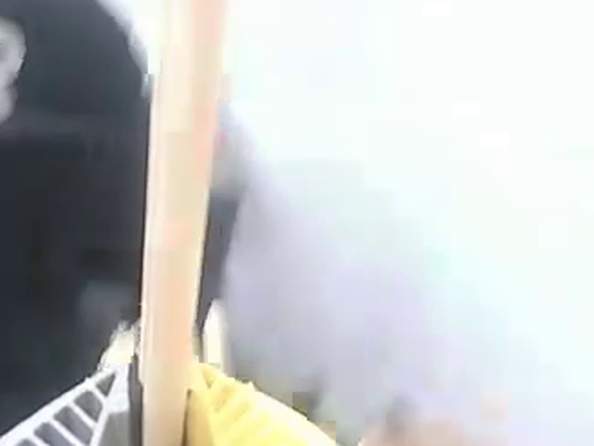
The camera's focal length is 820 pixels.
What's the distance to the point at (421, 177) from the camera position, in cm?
104.4 centimeters
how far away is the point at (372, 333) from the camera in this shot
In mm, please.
1167 millimeters
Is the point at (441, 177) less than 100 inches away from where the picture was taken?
yes
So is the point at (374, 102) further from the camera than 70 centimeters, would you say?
yes
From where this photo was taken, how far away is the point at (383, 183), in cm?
107.6 centimeters
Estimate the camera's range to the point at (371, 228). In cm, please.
110.3 centimeters
